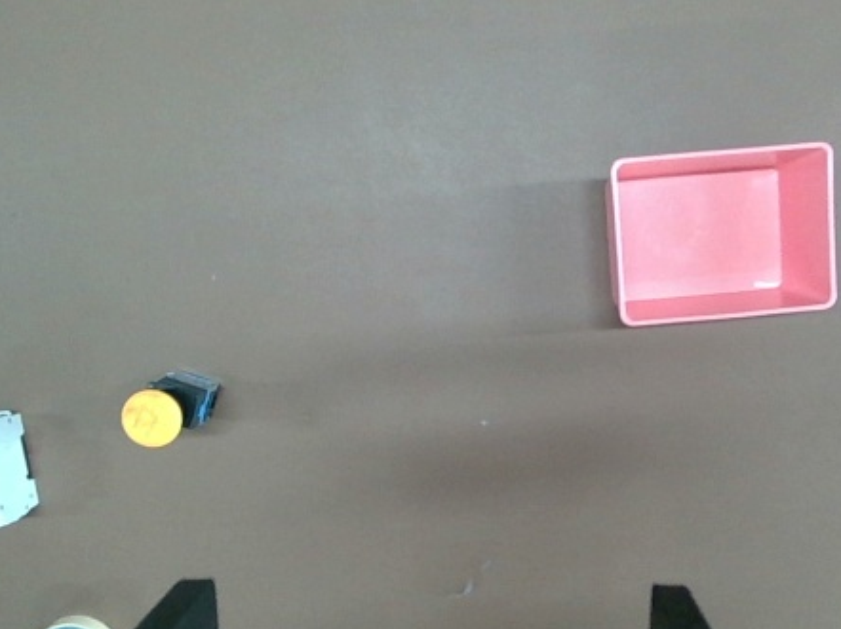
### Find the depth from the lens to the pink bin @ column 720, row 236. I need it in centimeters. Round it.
55 cm

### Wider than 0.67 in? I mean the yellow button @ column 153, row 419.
yes

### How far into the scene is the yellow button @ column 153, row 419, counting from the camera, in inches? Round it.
19 in

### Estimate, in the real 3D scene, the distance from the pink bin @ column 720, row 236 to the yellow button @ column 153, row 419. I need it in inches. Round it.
16 in

